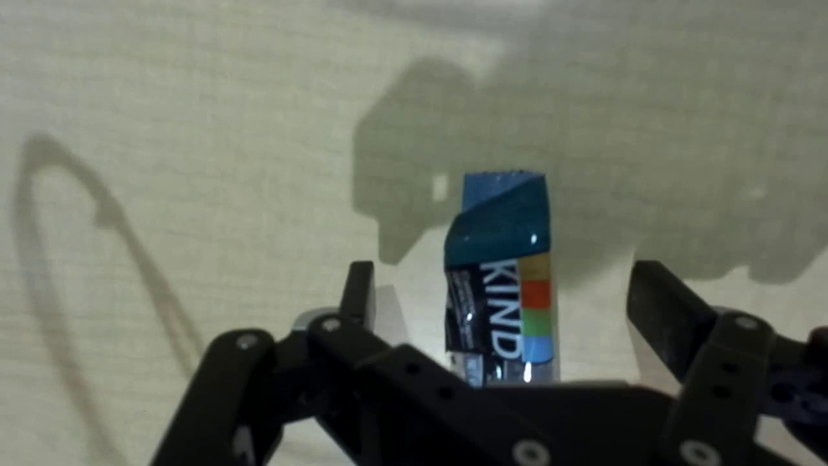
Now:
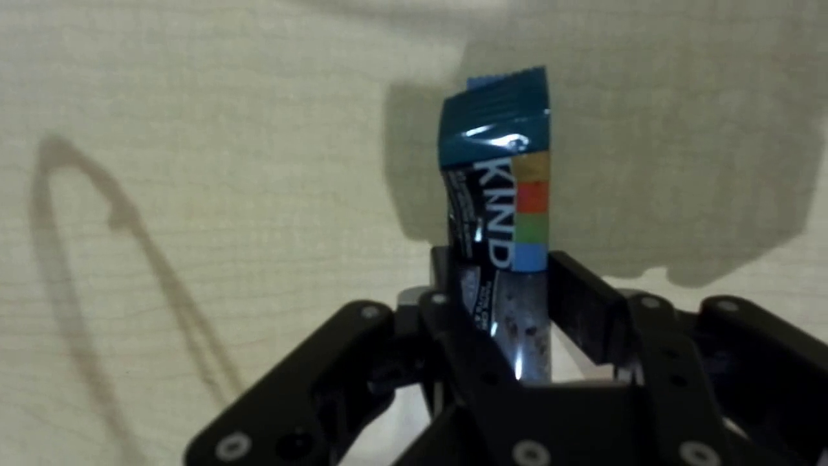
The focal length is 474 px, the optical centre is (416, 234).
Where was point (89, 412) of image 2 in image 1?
[65, 411]
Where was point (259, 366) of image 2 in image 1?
hidden
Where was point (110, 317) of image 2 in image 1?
[93, 318]
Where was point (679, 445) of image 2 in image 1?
on the gripper
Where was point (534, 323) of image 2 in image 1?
moved
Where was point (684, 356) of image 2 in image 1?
on the gripper
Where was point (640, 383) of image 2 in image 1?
on the gripper
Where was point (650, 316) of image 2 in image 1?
on the gripper
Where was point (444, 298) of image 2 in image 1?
on the gripper
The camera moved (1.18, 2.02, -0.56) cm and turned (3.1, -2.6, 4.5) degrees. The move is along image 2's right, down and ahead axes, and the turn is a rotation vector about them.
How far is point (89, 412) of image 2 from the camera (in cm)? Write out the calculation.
Same point in image 1: (65, 411)
Lens distortion: small
Without the rotation = (65, 411) rotated by (-3.1, 2.6, -4.5) degrees = (105, 461)
Shift in y = 461 − 412 = 49 px
Pixels from centre = 461 − 234 = 227 px
Depth = (focal length × move down − pixels from centre × move ahead) / shift = (474 × 2.02 − 227 × (-0.56)) / 49 = (957.48 − (-127.12)) / 49 = 1084.6 / 49 = 22.1 cm
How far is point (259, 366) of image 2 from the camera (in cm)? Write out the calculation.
Same point in image 1: hidden, so can't triangulate
Estimated depth ≈ 20.4 cm
